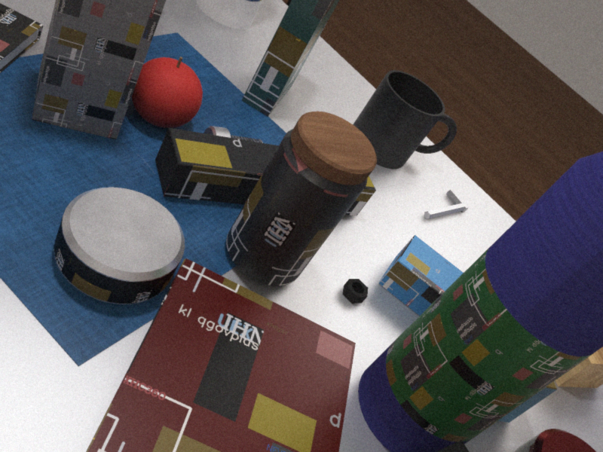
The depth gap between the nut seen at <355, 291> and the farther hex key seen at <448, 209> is 6.0 in.
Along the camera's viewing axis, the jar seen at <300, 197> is 17.1 in out.
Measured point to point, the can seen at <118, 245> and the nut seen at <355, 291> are 8.7 in apart.
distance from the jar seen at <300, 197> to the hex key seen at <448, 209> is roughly 12.4 in
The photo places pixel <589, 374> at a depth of 23.0 in.
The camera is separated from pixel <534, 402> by 19.8 in.
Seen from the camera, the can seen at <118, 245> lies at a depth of 16.3 in.
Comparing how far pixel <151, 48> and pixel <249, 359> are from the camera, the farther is pixel <151, 48>.
